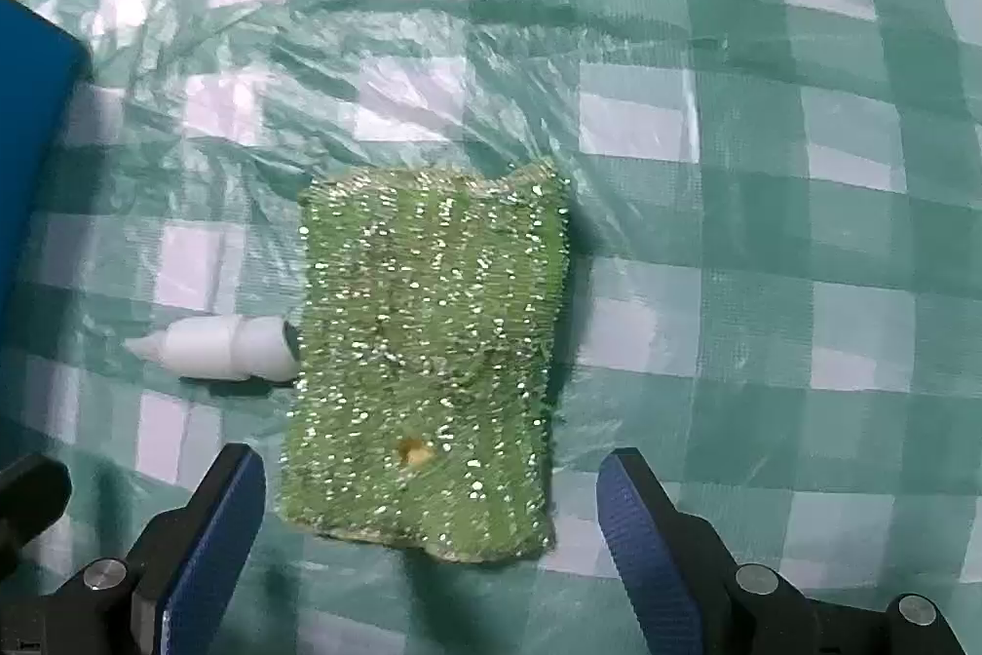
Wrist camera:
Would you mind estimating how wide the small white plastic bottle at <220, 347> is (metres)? About 0.020 m.
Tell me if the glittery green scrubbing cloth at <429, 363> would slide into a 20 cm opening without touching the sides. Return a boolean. True
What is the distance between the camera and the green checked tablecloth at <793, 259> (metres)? About 0.145 m.
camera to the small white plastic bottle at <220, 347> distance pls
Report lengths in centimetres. About 16.8 cm.
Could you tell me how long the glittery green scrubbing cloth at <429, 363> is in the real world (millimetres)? About 107 mm.
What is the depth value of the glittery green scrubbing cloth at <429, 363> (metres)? About 0.154 m.
